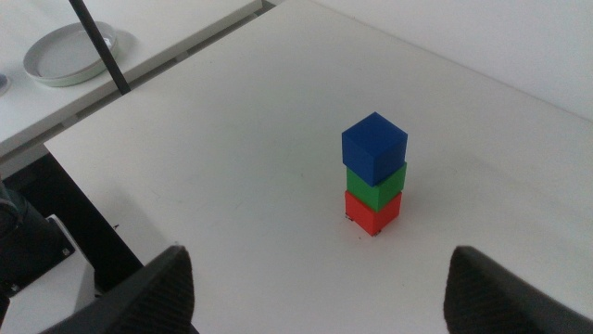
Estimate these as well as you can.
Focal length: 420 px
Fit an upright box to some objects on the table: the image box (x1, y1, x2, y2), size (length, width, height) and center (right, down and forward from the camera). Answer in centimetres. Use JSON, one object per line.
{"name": "red cube", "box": [345, 191, 402, 236], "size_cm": [6.7, 3.5, 5.1], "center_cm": [9.6, 6.1, 52.2]}

